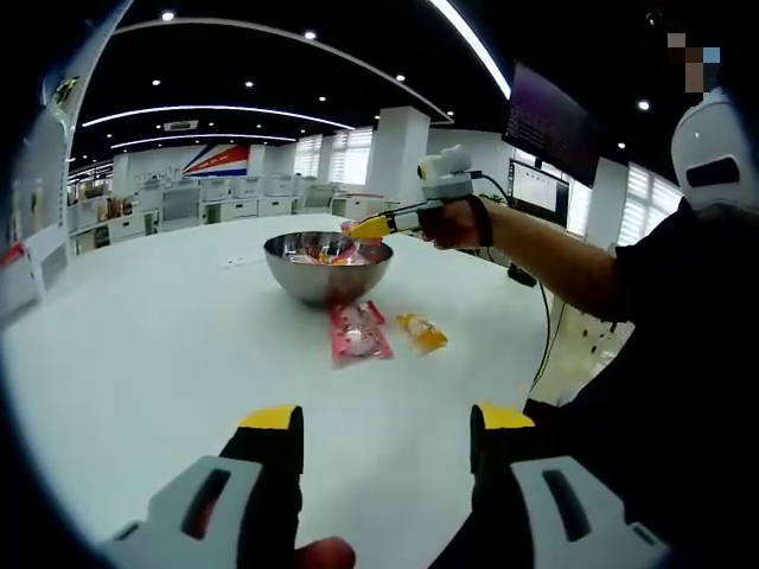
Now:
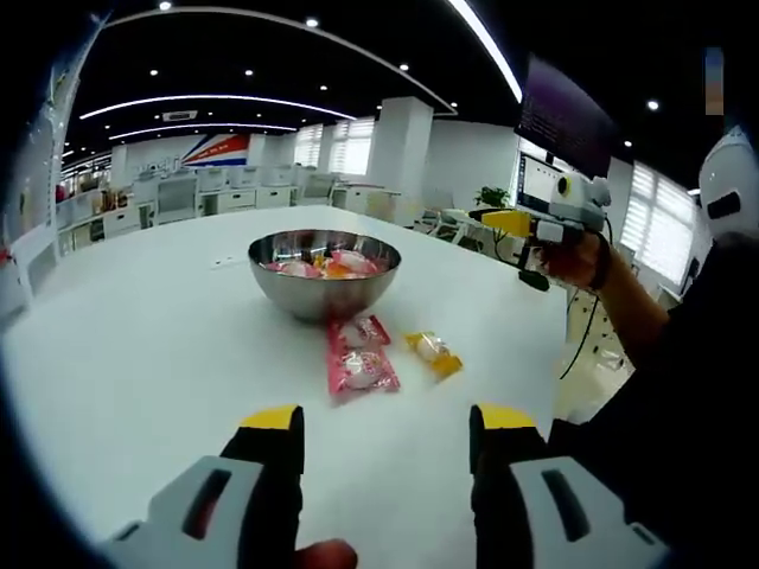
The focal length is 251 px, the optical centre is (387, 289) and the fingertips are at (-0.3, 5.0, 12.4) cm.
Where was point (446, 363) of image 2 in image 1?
[431, 337]
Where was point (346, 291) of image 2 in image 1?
[348, 276]
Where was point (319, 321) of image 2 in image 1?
[324, 305]
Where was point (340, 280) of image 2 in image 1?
[343, 266]
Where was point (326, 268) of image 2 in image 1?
[329, 262]
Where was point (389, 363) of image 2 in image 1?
[383, 337]
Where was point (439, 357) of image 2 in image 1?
[425, 332]
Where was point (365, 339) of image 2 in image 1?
[363, 318]
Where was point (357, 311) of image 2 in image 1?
[357, 295]
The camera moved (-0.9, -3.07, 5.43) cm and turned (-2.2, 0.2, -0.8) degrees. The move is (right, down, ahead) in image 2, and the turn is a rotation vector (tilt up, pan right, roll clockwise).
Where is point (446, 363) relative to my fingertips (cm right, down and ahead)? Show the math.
Same point in image 1: (431, 337)
Lens distortion: too large to triangulate
Depth by eye: about 26.6 cm
Right of the camera: about 6.6 cm
Down from the camera: about 8.3 cm
From the fingertips = (right, down, depth) - fingertips = (6.6, 8.3, 26.6) - (-0.3, 5.0, 12.4) = (6.9, 3.3, 14.2) cm
Between the fingers? no
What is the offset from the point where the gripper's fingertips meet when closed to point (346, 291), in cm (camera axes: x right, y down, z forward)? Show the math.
Same point in image 1: (348, 276)
Lens distortion: small
Without the rotation = (348, 276) rotated by (2.2, -0.2, 0.8) degrees = (347, 266)
Disparity in y = 266 - 291 = -25 px
Pixels from centre = 266 - 289 = -23 px
Depth = (focal length * move down - pixels from centre * move ahead) / disparity = (251 * (-3.07) - (-23) * 5.43) / (-25) = (-770.57 - (-124.89)) / (-25) = -645.68 / (-25) = 25.8 cm
Right of the camera = (x - centre x) * depth / focal length = (346 - 387) * 25.8 / 251 = -4.2 cm
Down from the camera = (y - centre y) * depth / focal length = (291 - 289) * 25.8 / 251 = 0.2 cm
From the fingertips = (right, down, depth) - fingertips = (-4.2, 0.2, 25.8) - (-0.3, 5.0, 12.4) = (-3.9, -4.8, 13.4) cm
Between the fingers? no
